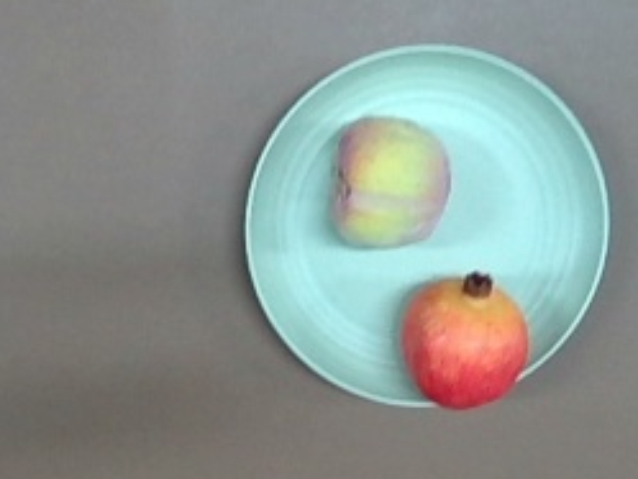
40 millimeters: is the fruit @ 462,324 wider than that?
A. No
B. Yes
B
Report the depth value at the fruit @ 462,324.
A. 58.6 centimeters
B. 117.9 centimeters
A
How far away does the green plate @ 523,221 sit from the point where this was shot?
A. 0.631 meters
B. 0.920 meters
A
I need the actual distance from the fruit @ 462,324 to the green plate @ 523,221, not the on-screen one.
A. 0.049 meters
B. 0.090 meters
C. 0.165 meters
B
